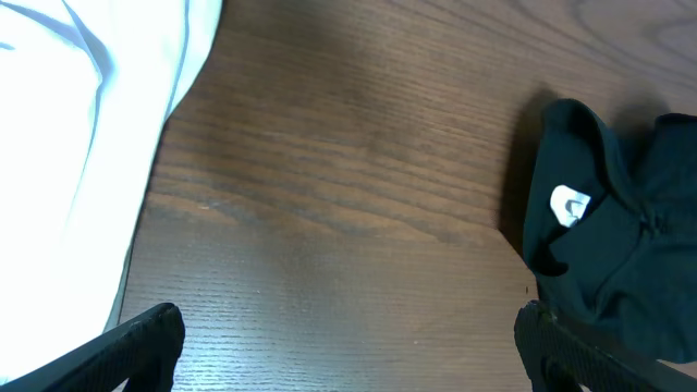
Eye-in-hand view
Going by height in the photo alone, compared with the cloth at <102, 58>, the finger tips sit lower.
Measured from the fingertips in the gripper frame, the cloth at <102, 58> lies 145 millimeters left, 55 millimeters up and 149 millimeters forward.
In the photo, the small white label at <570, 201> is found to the right of the gripper.
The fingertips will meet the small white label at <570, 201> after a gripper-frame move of 196 millimeters right, 71 millimeters down and 211 millimeters forward.
